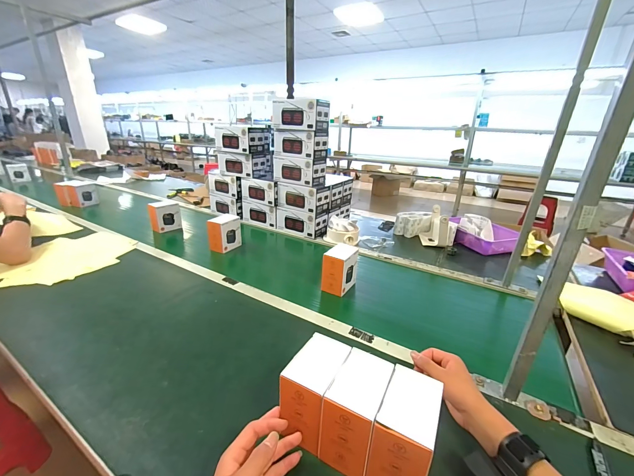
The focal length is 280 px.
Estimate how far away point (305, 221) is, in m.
1.151
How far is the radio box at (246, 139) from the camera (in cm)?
125.2
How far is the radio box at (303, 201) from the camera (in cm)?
117.1
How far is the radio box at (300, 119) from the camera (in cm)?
107.1
